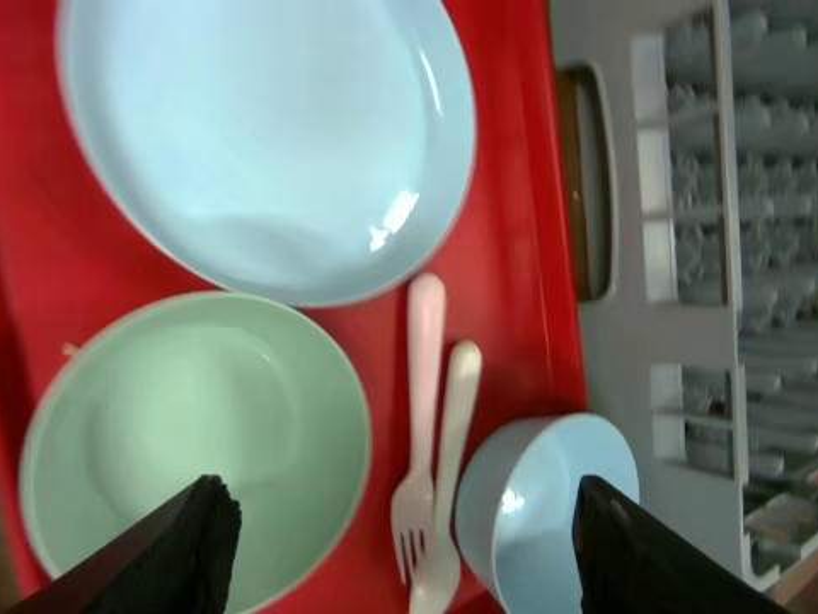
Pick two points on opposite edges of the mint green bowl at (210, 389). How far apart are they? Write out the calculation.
True size ≈ 12.0 cm
Opposite edges: (36, 412), (365, 479)
Size in the image = sqrt((365 - 36)^2 + (479 - 412)^2) = 336 px
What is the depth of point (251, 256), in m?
0.243
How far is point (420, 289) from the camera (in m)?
0.287
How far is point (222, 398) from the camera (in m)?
0.239
